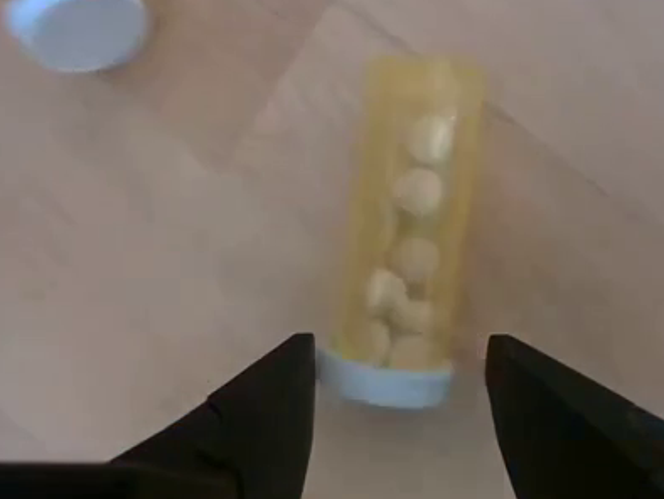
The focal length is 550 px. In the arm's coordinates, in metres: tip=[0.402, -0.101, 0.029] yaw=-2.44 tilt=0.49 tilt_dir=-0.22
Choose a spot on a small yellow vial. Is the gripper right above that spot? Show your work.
Small yellow vial: pixel (412, 231)
Spot straight below the gripper: (404, 354)
Offset right in the picture ≈ 0.001 m
Offset up in the picture ≈ 0.026 m
Picture right, in the arm's axes = (cos(yaw), sin(yaw)) = (cos(-2.44), sin(-2.44)) = (-0.764, -0.645)
Picture up, in the arm's axes = (-sin(yaw), cos(yaw)) = (0.645, -0.764)
Move = offset right × picture right + offset up × picture up = 0.001 × (-0.764, -0.645) + 0.026 × (0.645, -0.764) = (0.016, -0.021) m
Target = tip + move = (0.402, -0.101) + (0.016, -0.021) = (0.418, -0.122) m
Length of the move = √(0.016² + (-0.021)²) = 0.026 m
Lined up (within 0.02 m)? 0.026 ≥ 0.02, so no
